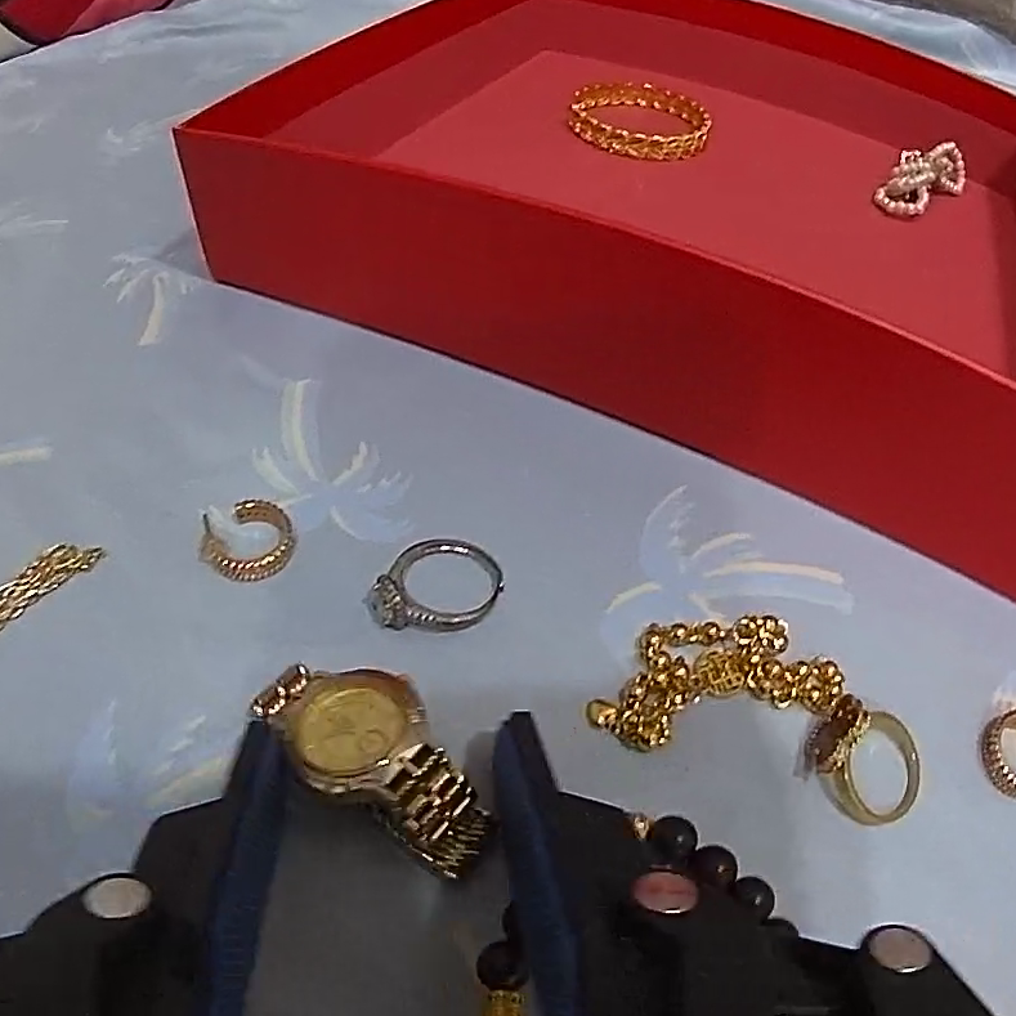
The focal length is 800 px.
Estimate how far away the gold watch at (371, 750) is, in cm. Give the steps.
Actual span: about 3.9 cm
Edges: (313, 672), (463, 874)
Apparent span = sqrt((463 - 313)^2 + (874 - 672)^2) = 252 px
Distance from the camera = focal length * actual span / apparent span = 800 * 3.9 / 252 = 12.4 cm
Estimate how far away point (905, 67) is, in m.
0.233
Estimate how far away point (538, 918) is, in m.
0.082
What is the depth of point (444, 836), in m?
0.113
